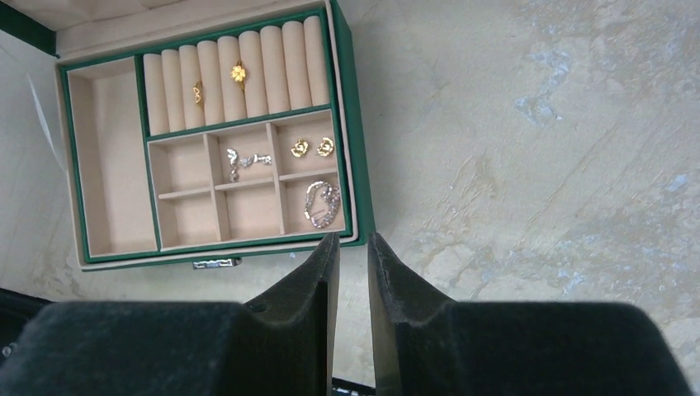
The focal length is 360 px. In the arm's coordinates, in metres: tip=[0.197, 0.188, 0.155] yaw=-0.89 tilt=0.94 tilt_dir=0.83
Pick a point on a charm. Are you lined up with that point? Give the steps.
Charm: at (300, 148)
Where the gripper would land if lowered straight down: (389, 227)
Error right in the picture ≈ -0.060 m
Error up in the picture ≈ 0.058 m
Picture right, in the arm's axes = (cos(yaw), sin(yaw)) = (cos(-0.89), sin(-0.89)) = (0.629, -0.777)
Picture up, in the arm's axes = (-sin(yaw), cos(yaw)) = (0.777, 0.629)
Move = error right · picture right + error up · picture up = -0.060 · (0.629, -0.777) + 0.058 · (0.777, 0.629) = (0.007, 0.083) m
New position = tip + move = (0.197, 0.188) + (0.007, 0.083) = (0.204, 0.271) m
Length of the move = √(0.007² + 0.083²) = 0.083 m
Lined up (within 0.02 m)? 0.083 ≥ 0.02, so no
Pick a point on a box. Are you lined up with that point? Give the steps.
Box: at (178, 200)
Where the gripper would land if lowered straight down: (389, 227)
Error right in the picture ≈ -0.159 m
Error up in the picture ≈ 0.021 m
Picture right, in the arm's axes = (cos(yaw), sin(yaw)) = (cos(-0.89), sin(-0.89)) = (0.629, -0.777)
Picture up, in the arm's axes = (-sin(yaw), cos(yaw)) = (0.777, 0.629)
Move = error right · picture right + error up · picture up = -0.159 · (0.629, -0.777) + 0.021 · (0.777, 0.629) = (-0.084, 0.137) m
New position = tip + move = (0.197, 0.188) + (-0.084, 0.137) = (0.113, 0.325) m
Length of the move = √((-0.084)² + 0.137²) = 0.161 m
Lined up (within 0.02 m)? 0.161 ≥ 0.02, so no
